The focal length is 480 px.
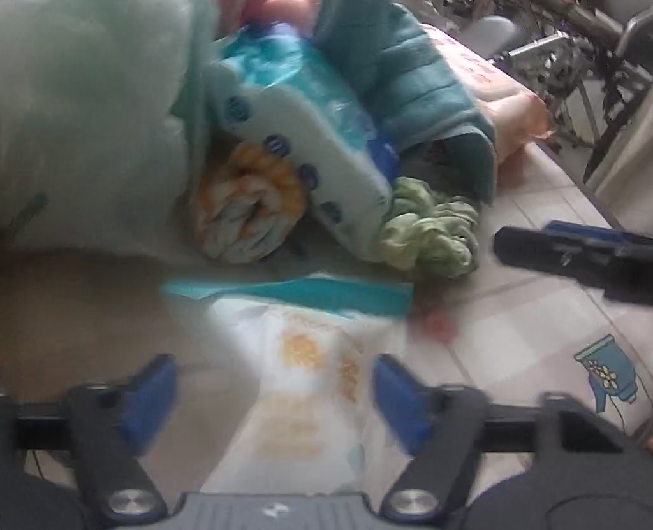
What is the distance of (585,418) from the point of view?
84 mm

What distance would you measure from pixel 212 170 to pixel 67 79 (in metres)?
0.09

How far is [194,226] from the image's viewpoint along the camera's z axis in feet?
0.72

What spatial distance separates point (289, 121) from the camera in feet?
0.70

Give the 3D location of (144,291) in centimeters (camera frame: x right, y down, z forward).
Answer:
(-8.5, 1.3, 21.3)

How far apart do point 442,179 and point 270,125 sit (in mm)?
145

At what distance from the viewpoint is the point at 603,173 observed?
0.98m

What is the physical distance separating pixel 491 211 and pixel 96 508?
0.33 meters

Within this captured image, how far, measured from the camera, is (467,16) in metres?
1.13

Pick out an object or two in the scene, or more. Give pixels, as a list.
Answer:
- tabletop [544,283]
- flat white packet [315,392]

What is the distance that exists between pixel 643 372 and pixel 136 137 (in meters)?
0.33

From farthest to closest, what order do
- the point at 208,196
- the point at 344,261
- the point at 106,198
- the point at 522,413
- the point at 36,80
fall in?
the point at 344,261, the point at 208,196, the point at 106,198, the point at 36,80, the point at 522,413

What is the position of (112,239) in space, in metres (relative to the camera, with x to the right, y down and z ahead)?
(-0.089, -0.010, 0.185)

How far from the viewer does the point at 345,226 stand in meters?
0.24

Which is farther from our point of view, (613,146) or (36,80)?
(613,146)

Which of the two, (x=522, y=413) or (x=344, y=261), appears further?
(x=344, y=261)

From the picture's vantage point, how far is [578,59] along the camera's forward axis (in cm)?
88.5

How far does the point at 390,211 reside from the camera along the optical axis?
0.823ft
